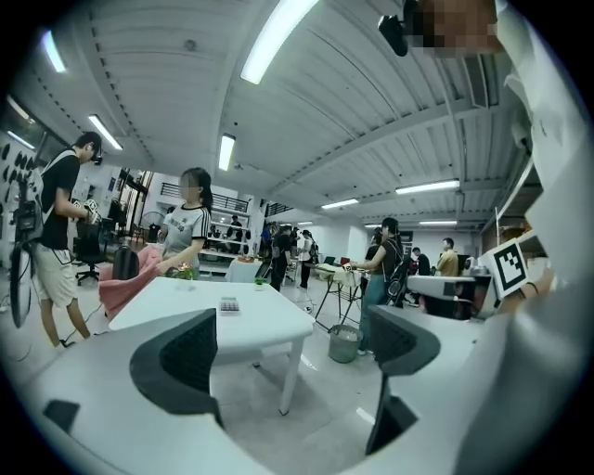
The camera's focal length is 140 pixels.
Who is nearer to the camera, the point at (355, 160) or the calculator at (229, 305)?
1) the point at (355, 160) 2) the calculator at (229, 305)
2
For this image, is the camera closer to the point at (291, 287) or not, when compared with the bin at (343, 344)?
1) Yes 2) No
2
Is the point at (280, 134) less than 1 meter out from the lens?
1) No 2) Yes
1
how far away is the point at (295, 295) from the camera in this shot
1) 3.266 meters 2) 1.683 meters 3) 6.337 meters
1
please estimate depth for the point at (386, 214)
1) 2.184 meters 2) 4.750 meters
2
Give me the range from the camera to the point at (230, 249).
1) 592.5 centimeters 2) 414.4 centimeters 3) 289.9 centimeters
2
